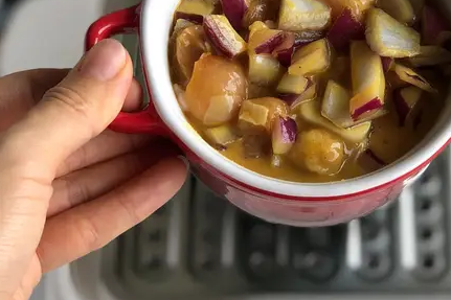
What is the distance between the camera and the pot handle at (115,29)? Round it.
~0.57 m.
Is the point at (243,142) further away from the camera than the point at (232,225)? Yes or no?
No.
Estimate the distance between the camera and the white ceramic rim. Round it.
~0.52 m.
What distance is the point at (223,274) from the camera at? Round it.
~0.63 m.
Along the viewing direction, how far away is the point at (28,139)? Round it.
~0.54 m.
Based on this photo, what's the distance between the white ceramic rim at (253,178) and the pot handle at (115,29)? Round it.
~0.09 m.
